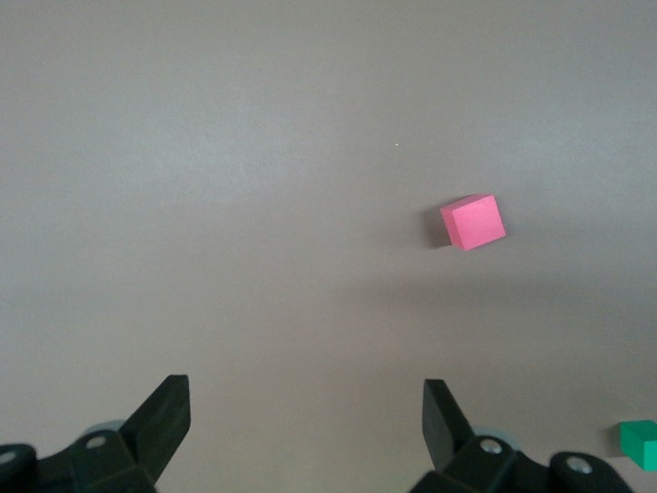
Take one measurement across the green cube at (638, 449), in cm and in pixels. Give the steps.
Actual size ~ 6.5 cm
Endpoints: (638, 421), (638, 465)
Size in pixels = 465 - 421 = 44 px
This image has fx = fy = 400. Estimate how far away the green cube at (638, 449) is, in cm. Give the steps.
Depth = focal length * actual size / size in pixels = 400 * 6.5 / 44 = 59.1 cm
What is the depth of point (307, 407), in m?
0.646
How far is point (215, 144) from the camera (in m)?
0.583
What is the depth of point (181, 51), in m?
0.564
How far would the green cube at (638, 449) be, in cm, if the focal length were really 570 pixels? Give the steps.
Depth = focal length * actual size / size in pixels = 570 * 6.5 / 44 = 84.2 cm
